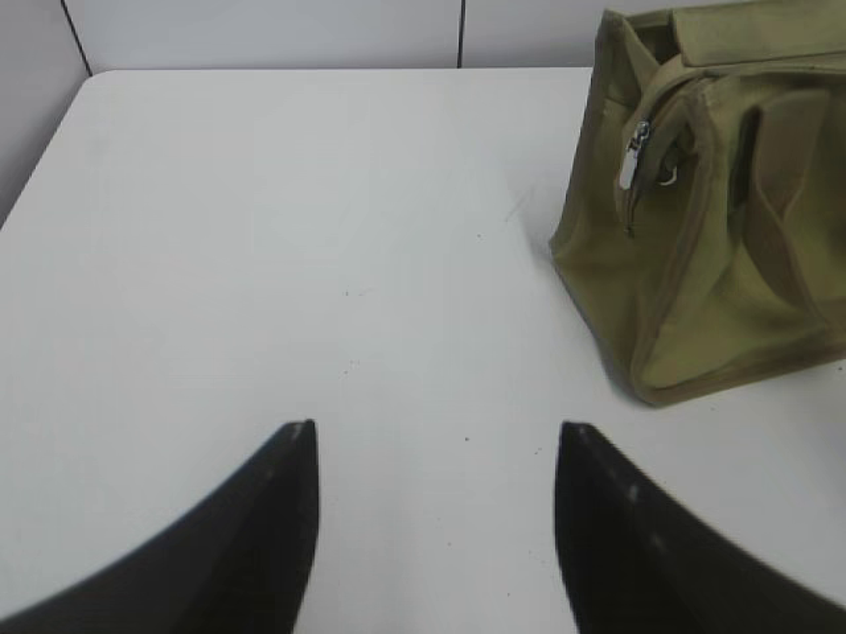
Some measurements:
Relative to the gripper, the bag at 697,243 is on the right.
The approach-axis offset between the TCP and the bag at 697,243 is 220 mm.
